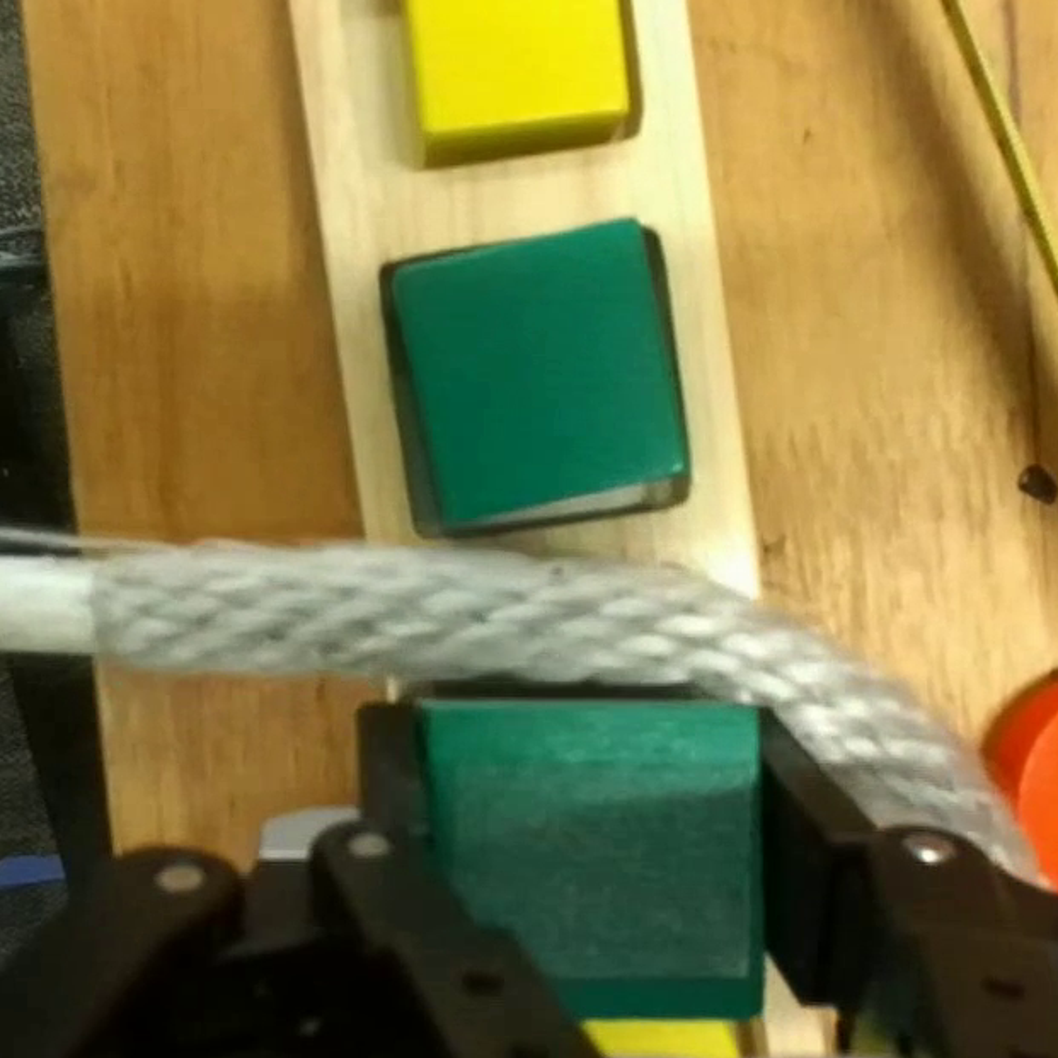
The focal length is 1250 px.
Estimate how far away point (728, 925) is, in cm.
14.3
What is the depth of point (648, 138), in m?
0.17
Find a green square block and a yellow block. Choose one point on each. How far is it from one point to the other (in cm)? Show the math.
Green square block: at (525, 321), depth ≈ 15.7 cm
Yellow block: at (525, 91), depth ≈ 16.4 cm
Difference in the image plane ≈ 3.2 cm
Depth difference = 16.4 - 15.7 = 0.7 cm
Total distance = sqrt(difference in the image plane^2 + depth difference^2) = sqrt(3.2^2 + 0.7^2) = 3.3 cm
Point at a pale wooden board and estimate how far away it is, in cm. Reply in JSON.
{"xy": [404, 210], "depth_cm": 17.3}
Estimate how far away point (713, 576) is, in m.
0.18
